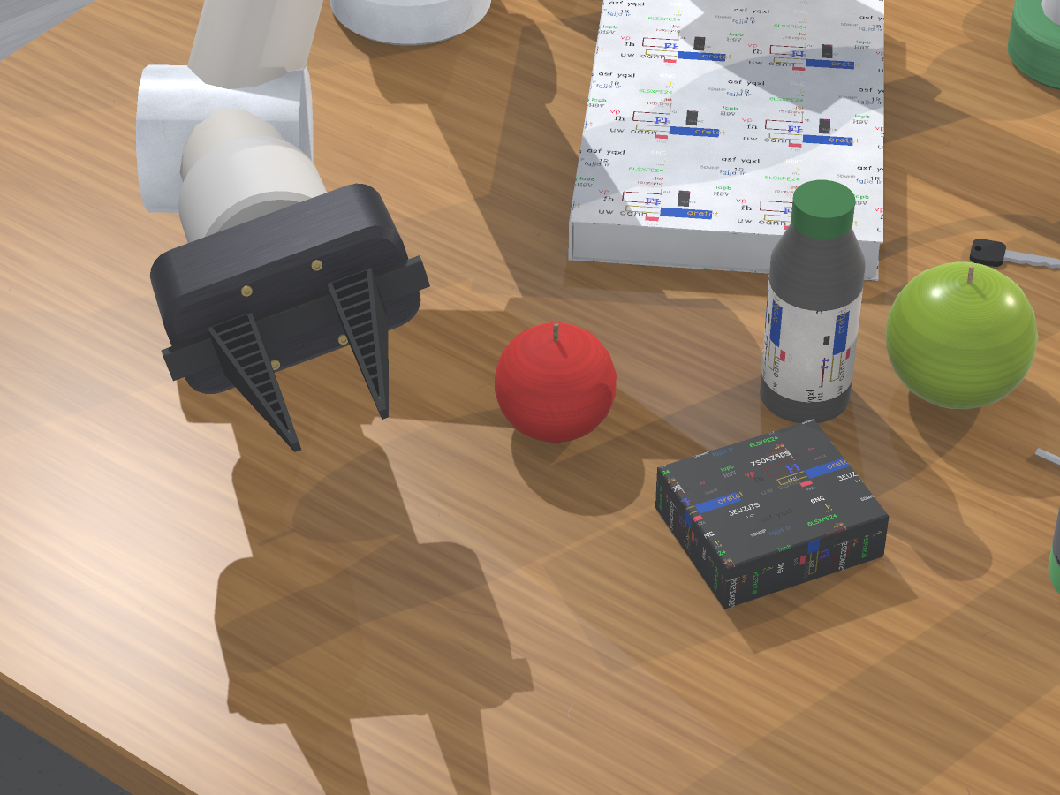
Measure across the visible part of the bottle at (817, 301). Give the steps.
True size ≈ 4.6 cm
Opposite edges: (768, 296), (860, 306)
Size in the image = √((860 - 768)² + (306 - 296)²) = 93 px
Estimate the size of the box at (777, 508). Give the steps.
True size ≈ 9.2 cm
Opposite edges: (679, 542), (861, 481)
Size in the image = √((861 - 679)² + (542 - 481)²) = 192 px
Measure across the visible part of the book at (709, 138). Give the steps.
True size ≈ 16.9 cm
Opposite edges: (582, 138), (882, 140)
Size in the image = √((882 - 582)² + (140 - 138)²) = 300 px
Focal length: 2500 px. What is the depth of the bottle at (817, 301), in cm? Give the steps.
Distance = focal length × true size / size in the image = 2500 × 4.6 / 93 = 123.7 cm
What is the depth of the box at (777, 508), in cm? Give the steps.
Distance = focal length × true size / size in the image = 2500 × 9.2 / 192 = 119.8 cm
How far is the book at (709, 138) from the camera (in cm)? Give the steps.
Distance = focal length × true size / size in the image = 2500 × 16.9 / 300 = 140.8 cm
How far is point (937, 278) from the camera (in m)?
1.25
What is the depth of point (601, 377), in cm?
123.3
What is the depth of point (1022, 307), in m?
1.25
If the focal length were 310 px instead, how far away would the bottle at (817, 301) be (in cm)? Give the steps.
Distance = focal length × true size / size in the image = 310 × 4.6 / 93 = 15.3 cm
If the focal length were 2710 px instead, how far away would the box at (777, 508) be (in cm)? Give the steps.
Distance = focal length × true size / size in the image = 2710 × 9.2 / 192 = 129.9 cm
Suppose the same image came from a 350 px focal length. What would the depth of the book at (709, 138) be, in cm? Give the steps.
Distance = focal length × true size / size in the image = 350 × 16.9 / 300 = 19.7 cm
